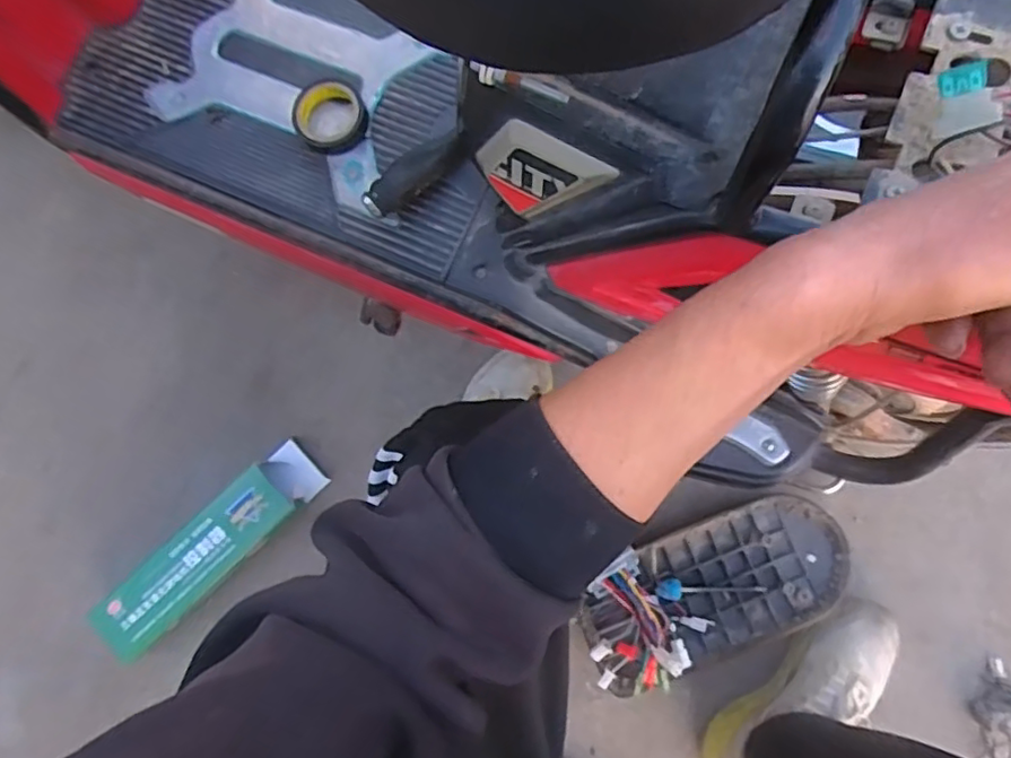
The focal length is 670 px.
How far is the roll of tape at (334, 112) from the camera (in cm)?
58.1
